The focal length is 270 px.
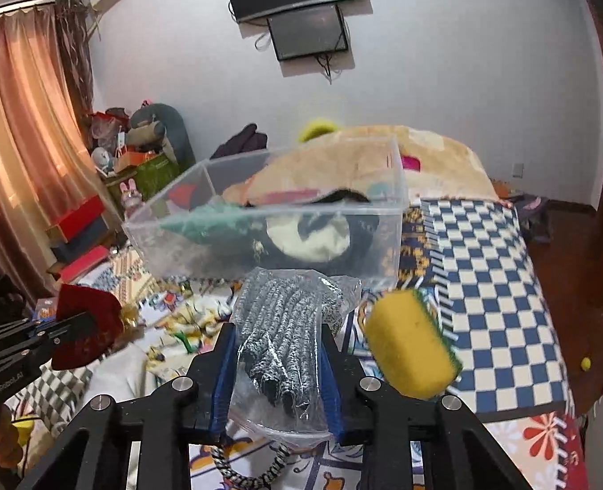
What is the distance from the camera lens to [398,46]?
44.87 inches

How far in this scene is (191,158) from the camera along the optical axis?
1755 mm

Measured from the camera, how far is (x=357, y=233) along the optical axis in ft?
0.580

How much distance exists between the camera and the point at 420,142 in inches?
29.18

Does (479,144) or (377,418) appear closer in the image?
(377,418)

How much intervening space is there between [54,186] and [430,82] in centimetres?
235.0

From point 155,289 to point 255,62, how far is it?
1.576 metres

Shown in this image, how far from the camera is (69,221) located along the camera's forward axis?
837 millimetres

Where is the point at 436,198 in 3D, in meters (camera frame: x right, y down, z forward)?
(0.160, -0.056, 0.296)

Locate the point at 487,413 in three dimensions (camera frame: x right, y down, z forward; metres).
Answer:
(0.111, 0.092, 0.109)

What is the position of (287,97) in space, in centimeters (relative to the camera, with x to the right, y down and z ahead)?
(-6.5, -87.5, 145.8)

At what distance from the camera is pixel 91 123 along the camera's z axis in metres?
1.477

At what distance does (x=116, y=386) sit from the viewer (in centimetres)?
14.3

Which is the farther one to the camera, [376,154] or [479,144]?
[479,144]

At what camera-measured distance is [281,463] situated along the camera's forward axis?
0.111 metres

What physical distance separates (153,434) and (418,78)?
167.4 centimetres

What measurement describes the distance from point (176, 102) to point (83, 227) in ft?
3.683

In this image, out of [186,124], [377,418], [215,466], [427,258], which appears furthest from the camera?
[186,124]

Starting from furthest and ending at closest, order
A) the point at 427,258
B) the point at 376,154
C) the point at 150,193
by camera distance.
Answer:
the point at 150,193
the point at 376,154
the point at 427,258

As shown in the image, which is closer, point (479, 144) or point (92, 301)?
point (92, 301)

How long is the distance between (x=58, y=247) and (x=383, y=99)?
1.768 meters

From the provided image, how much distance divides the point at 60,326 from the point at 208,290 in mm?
141

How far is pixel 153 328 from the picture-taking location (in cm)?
21.5
